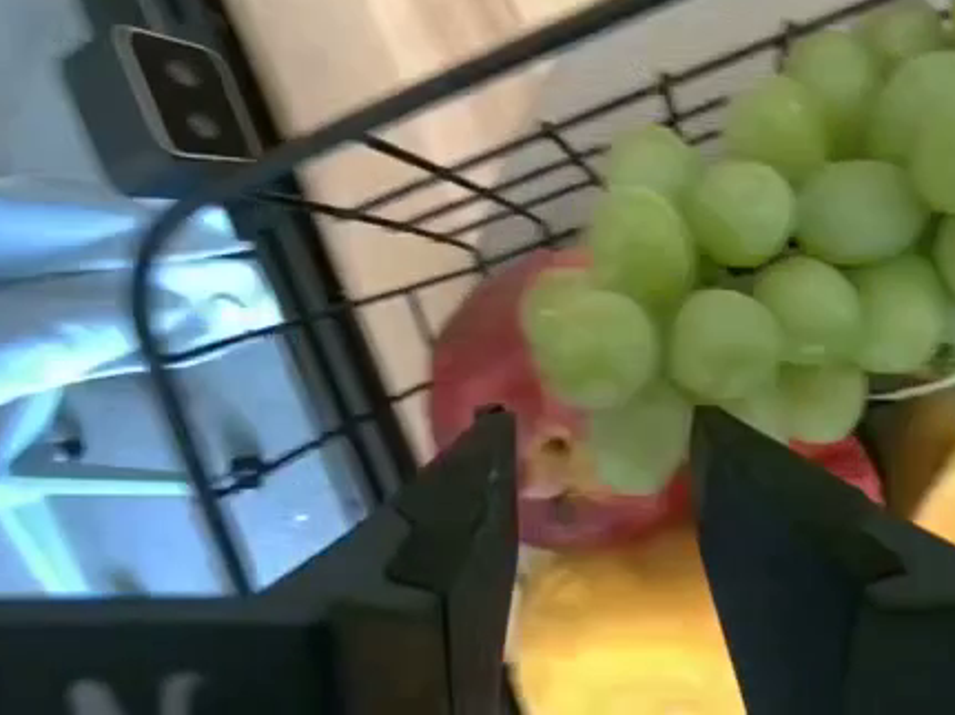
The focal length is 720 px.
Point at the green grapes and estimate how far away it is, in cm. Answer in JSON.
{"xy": [874, 229], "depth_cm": 10.9}
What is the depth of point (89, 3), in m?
0.217
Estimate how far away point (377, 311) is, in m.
0.260
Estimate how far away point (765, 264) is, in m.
0.115
